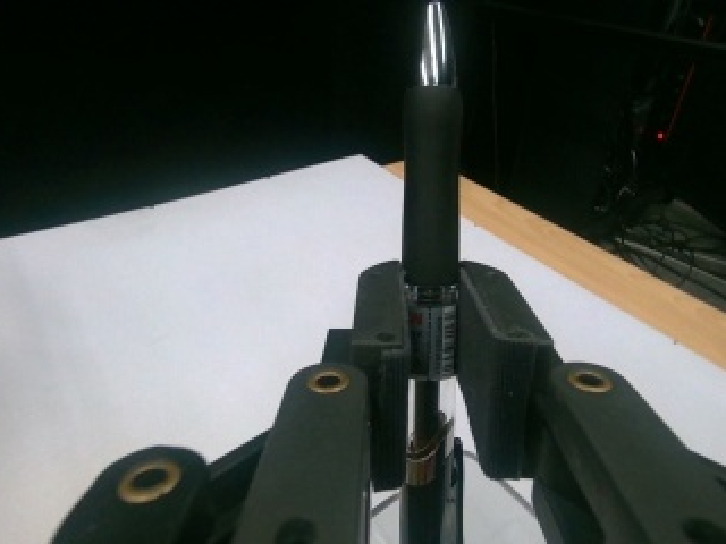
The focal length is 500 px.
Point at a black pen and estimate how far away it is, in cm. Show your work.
Pixel: (432, 103)
Opposite edges: (404, 273), (456, 273)
Size in pixels = 456 - 404 = 52 px
Real size ≈ 1.1 cm
Depth = focal length * real size / size in pixels = 500 * 1.1 / 52 = 10.6 cm
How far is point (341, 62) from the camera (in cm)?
110.5
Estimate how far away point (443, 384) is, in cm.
10.6
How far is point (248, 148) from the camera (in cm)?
100.9
